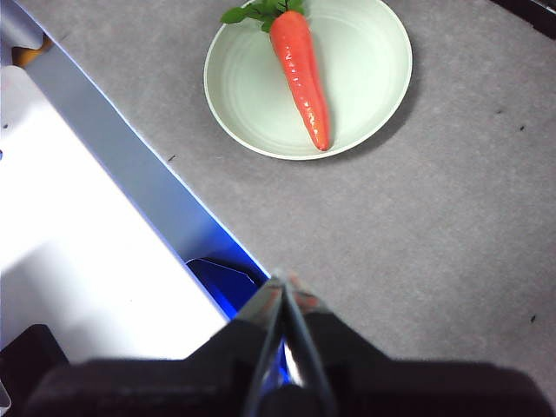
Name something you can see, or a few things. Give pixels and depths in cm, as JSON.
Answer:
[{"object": "plate", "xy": [363, 76], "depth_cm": 38.6}]

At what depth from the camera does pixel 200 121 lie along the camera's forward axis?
403 mm

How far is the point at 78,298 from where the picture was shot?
36.1 centimetres

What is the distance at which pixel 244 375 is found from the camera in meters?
0.066

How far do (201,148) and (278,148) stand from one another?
0.082m

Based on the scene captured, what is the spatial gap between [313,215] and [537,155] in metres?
0.201

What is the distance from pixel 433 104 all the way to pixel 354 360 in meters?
0.343

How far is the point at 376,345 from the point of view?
318 mm

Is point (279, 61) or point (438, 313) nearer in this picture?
point (438, 313)

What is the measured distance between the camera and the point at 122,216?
379 millimetres

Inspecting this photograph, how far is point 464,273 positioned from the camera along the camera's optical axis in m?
0.323

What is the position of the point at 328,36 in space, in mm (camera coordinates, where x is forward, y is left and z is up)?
(410, -46, 178)

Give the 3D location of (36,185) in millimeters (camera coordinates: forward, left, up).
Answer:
(403, 254, 22)

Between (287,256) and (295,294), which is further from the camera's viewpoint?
(287,256)

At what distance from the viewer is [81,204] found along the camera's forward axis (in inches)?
15.30

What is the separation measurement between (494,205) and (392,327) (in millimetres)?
136

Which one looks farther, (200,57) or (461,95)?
(200,57)

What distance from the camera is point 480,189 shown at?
1.116 ft
